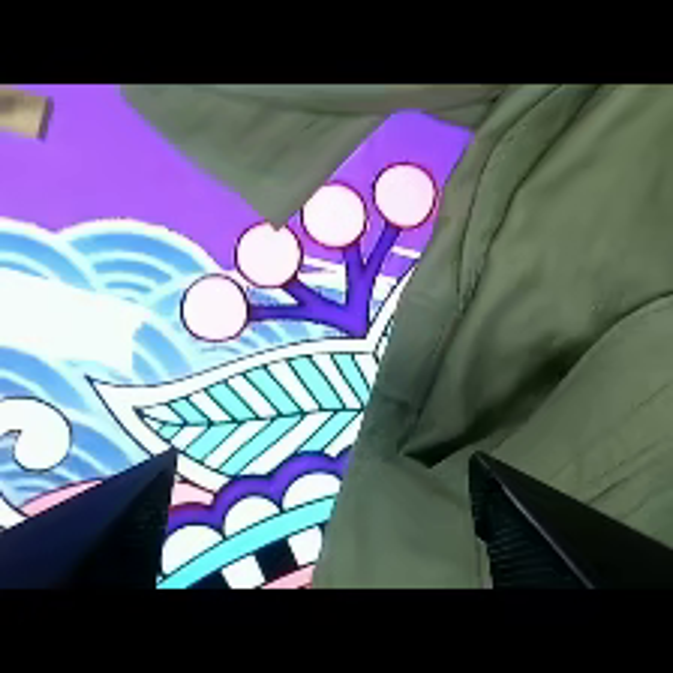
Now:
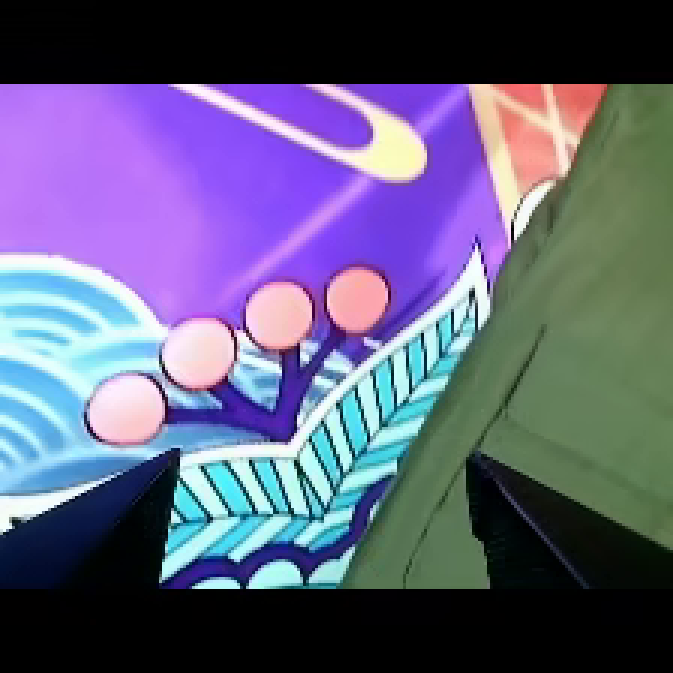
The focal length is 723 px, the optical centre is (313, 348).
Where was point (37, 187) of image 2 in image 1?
[112, 131]
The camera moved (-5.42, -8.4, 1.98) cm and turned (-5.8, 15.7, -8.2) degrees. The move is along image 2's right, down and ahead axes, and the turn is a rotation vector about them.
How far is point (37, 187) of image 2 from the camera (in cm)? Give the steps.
In image 1: (112, 131)
Lens distortion: small
Corrected for the turn = (112, 131) rotated by (5.8, -15.7, 8.2) degrees = (-92, -31)
Shift in y = -31 - 187 = -218 px
Pixels from centre = -31 - 348 = -379 px
Depth = (focal length · move down - pixels from centre · move ahead) / shift = (723 · (-8.4) - (-379) · 1.98) / (-218) = (-6073.2 - (-750.42)) / (-218) = -5322.78 / (-218) = 24.4 cm
